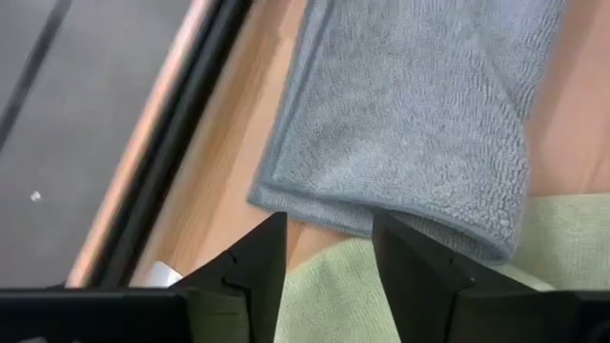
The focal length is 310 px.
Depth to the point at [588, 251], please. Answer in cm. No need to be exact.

17

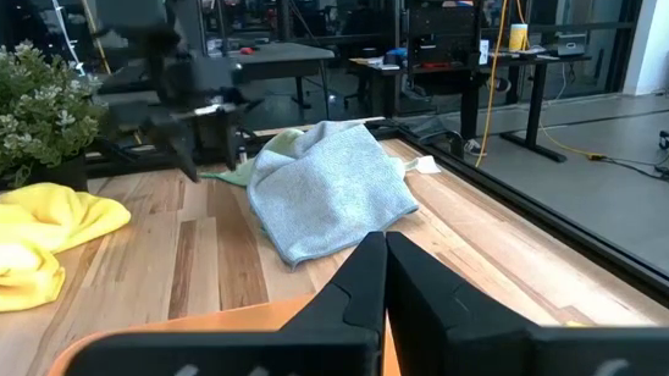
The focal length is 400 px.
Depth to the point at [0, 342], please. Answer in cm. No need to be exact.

34

